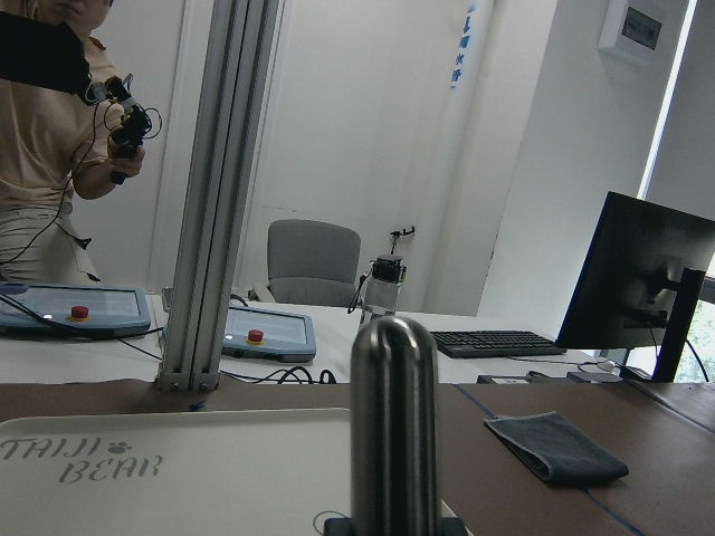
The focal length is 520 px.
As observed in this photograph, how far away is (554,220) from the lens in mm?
2552

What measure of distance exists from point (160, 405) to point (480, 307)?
2.093 m

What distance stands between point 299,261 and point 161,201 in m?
0.773

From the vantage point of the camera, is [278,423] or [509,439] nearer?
[278,423]

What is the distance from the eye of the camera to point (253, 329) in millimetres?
1096

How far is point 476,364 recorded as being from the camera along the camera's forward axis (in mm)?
1238

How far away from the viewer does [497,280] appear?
8.187 feet

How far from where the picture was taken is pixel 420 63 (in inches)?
111.75

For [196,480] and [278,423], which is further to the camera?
[278,423]

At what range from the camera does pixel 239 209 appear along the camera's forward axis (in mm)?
571

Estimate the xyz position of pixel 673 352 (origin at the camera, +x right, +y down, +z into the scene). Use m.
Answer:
(0.666, 0.172, 1.096)

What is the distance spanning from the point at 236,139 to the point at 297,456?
1.097ft

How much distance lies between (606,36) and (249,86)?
2392mm

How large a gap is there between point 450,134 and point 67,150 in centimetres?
176.4

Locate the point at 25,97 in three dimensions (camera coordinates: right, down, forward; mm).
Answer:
(-915, -477, 1421)

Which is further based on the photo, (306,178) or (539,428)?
(306,178)

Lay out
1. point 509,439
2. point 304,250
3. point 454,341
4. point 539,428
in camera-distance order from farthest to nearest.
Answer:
point 304,250 > point 454,341 > point 539,428 > point 509,439

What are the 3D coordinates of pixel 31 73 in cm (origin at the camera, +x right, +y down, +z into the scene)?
(-63.2, -38.4, 100.1)

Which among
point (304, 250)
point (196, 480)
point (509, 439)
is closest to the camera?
point (196, 480)

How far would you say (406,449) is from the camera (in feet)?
0.370

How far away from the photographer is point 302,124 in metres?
2.668

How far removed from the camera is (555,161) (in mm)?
2461

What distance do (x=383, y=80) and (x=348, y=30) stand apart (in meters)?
0.311
